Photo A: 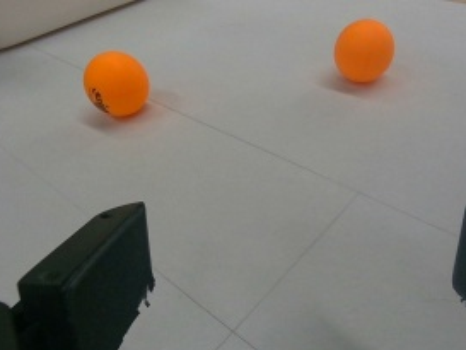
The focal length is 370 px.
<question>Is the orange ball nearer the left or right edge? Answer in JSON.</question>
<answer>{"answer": "left"}</answer>
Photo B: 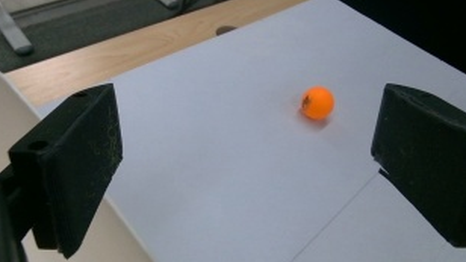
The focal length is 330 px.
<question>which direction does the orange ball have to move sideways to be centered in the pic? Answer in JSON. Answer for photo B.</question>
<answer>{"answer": "left"}</answer>
